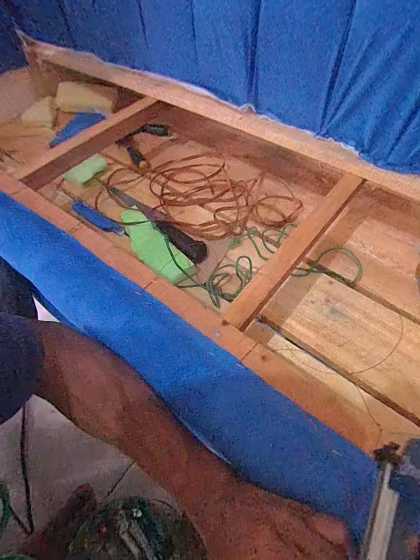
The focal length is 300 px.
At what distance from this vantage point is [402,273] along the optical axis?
0.56 metres

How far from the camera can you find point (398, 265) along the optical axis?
1.872 feet

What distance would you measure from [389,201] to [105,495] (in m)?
0.82

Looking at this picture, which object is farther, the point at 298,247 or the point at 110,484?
the point at 110,484

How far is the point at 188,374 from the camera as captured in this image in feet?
1.05

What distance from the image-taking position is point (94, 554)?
44.5 cm

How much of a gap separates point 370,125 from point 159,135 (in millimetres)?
565

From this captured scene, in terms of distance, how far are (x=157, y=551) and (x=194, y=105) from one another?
822 millimetres

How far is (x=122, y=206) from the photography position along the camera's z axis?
2.183 feet

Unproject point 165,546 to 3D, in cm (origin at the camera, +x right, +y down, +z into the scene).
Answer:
(-6.7, 39.9, 45.2)

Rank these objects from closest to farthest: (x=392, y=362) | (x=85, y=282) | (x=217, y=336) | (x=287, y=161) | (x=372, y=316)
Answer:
(x=217, y=336) < (x=85, y=282) < (x=392, y=362) < (x=372, y=316) < (x=287, y=161)

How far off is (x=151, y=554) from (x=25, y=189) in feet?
1.95

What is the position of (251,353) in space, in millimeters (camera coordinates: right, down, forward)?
(45, 80, 327)

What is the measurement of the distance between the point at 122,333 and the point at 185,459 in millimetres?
148

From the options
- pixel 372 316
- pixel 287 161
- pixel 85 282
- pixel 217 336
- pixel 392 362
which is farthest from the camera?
pixel 287 161

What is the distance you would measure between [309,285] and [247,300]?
202mm

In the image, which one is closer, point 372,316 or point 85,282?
point 85,282

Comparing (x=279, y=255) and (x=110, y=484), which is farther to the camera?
(x=110, y=484)

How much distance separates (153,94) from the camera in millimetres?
686

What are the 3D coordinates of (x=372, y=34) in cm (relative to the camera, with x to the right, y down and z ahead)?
(23.0, -34.5, 42.6)

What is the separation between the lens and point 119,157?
789mm

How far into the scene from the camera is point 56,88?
3.045 feet

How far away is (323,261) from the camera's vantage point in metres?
0.58
